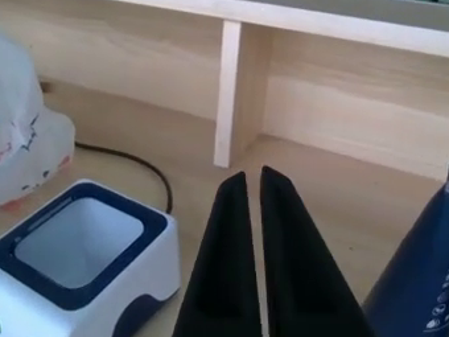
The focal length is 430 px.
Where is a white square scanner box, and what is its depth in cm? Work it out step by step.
Pixel: (75, 275)
Opposite edges: (24, 221), (133, 332)
Size in pixels = √((133 - 24)² + (332 - 221)²) = 156 px
True size ≈ 9.8 cm
Depth = focal length · true size / size in pixels = 430 · 9.8 / 156 = 27.0 cm
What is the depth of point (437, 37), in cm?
32.1
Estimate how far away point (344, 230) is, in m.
0.389
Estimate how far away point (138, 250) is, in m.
0.262
